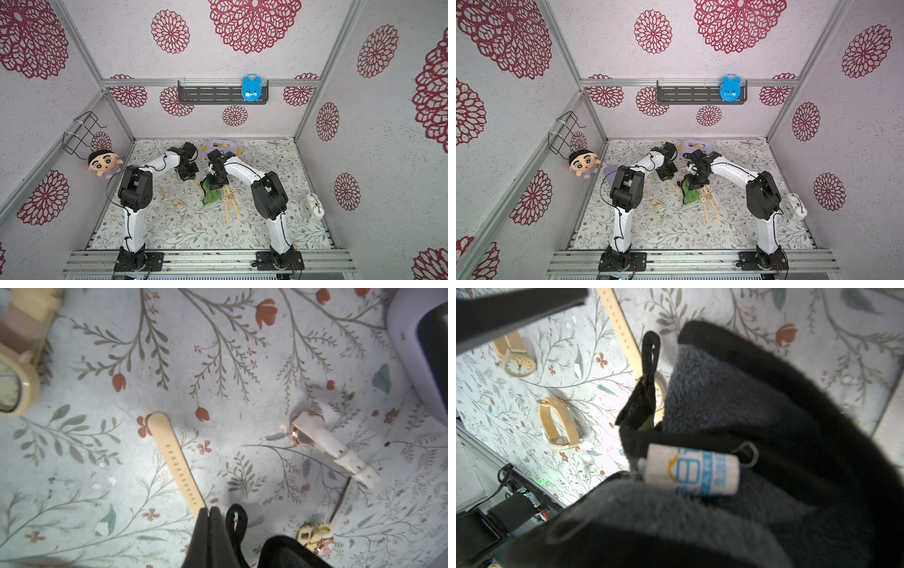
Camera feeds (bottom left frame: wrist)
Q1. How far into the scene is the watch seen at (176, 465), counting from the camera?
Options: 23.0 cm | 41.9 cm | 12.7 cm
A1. 12.7 cm

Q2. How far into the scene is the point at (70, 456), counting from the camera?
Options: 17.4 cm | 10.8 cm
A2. 10.8 cm

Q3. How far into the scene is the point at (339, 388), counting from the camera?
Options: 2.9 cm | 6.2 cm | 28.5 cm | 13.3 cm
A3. 13.3 cm

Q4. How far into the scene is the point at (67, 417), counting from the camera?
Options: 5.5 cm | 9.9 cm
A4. 9.9 cm

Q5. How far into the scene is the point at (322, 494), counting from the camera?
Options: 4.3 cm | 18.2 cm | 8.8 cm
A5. 18.2 cm

